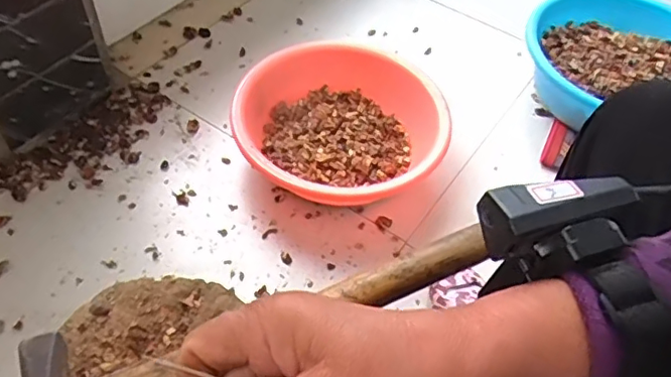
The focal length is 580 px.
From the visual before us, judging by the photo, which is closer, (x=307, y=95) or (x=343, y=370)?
(x=343, y=370)

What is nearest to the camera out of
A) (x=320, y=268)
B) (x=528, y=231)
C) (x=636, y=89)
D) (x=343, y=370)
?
(x=343, y=370)

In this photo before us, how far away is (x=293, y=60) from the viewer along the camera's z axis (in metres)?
1.03

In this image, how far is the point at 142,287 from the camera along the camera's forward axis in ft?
1.16

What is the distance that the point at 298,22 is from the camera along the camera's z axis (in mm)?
1238

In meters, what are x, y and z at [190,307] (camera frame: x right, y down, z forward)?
(-0.086, 0.071, 0.348)

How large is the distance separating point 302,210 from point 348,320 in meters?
0.70

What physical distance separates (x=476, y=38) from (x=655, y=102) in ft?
2.87

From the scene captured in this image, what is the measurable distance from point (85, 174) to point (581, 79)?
865 millimetres

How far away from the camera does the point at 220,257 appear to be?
880 mm

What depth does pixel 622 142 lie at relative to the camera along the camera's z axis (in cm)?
46.1

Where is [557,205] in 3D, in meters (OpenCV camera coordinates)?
(0.104, 0.008, 0.273)

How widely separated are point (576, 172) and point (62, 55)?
0.81 meters

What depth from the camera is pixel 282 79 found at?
1.03 m

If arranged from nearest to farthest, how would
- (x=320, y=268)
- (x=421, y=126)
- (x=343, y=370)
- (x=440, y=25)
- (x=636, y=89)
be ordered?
(x=343, y=370)
(x=636, y=89)
(x=320, y=268)
(x=421, y=126)
(x=440, y=25)

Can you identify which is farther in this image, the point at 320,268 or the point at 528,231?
the point at 320,268

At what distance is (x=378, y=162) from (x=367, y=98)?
0.15 metres

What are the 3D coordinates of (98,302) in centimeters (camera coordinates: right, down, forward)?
(-14.1, 6.8, 34.6)

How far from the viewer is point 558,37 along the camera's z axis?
3.670 ft

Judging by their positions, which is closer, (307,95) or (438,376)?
(438,376)

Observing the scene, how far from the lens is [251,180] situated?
958 mm

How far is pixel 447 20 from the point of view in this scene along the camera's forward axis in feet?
4.12

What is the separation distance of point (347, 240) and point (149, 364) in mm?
611
